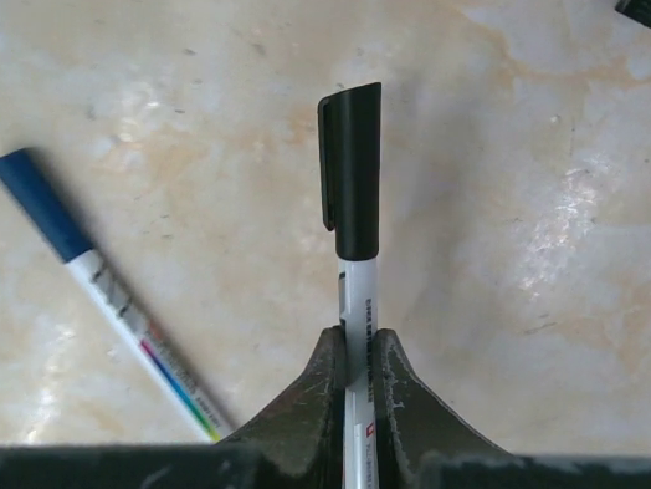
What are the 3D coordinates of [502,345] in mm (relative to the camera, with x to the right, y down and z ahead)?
(59, 34, 173)

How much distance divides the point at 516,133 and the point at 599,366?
0.081m

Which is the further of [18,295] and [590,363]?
[18,295]

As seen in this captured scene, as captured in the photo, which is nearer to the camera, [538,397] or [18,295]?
[538,397]

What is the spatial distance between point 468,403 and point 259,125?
11.7 centimetres

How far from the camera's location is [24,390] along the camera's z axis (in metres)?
0.227

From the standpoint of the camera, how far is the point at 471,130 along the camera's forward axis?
15.7cm

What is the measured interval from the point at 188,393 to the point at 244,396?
2.0 cm

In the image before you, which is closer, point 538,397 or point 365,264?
point 365,264

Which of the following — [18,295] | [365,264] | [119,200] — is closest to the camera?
[365,264]

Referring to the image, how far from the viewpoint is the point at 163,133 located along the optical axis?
0.592 ft

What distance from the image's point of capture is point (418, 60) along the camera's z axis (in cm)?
15.5

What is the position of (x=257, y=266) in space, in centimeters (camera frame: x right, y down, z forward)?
(-2.2, 0.8, 18.6)

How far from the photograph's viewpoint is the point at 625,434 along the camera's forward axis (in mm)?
171

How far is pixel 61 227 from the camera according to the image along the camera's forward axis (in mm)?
189

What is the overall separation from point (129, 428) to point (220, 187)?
0.359 feet

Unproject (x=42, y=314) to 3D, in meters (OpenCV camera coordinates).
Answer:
(-0.106, 0.027, 0.213)

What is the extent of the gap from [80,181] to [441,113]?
0.124m

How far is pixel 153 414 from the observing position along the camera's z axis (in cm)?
21.5

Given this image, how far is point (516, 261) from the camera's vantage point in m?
0.164

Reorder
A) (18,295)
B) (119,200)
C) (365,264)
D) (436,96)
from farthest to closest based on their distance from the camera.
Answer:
(18,295)
(119,200)
(436,96)
(365,264)

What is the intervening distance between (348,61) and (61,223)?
0.110m

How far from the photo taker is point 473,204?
0.533 ft
